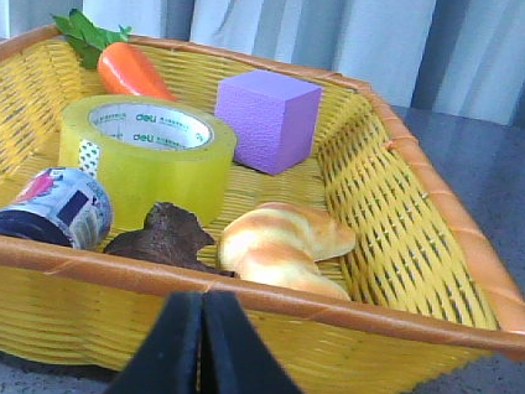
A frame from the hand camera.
Turned upside down, would this picture show the carrot near [128, 72] on the gripper's right?
yes

If the gripper swept sideways toward the cube near [269, 108], which of its sides, right or left, would the gripper reach first, as seen from the camera?
left

Scanning the photo from left to right, which object comes up first: the cube near [269, 108] or the tape near [152, 151]?
the tape

Printing this photo line by line beginning at the top, would the tape near [152, 151] start printing later than the carrot near [128, 72]?
yes

To drag the carrot near [128, 72] toward the centre of the photo, which way should it be pulled, left or right?
right

